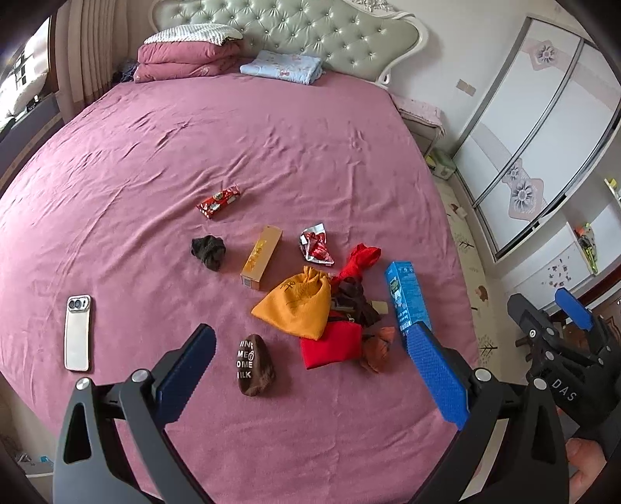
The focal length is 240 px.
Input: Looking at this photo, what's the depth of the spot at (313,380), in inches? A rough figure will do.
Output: Its depth is about 14 inches.
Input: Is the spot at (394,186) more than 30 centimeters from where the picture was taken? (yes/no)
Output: Yes.
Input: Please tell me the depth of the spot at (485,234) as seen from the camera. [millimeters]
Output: 1432 millimeters, roughly.
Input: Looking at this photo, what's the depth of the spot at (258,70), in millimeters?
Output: Estimated at 1043 millimeters.
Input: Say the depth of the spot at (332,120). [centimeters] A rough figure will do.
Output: It's 86 centimeters away.
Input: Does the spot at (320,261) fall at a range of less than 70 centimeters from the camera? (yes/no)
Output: Yes.
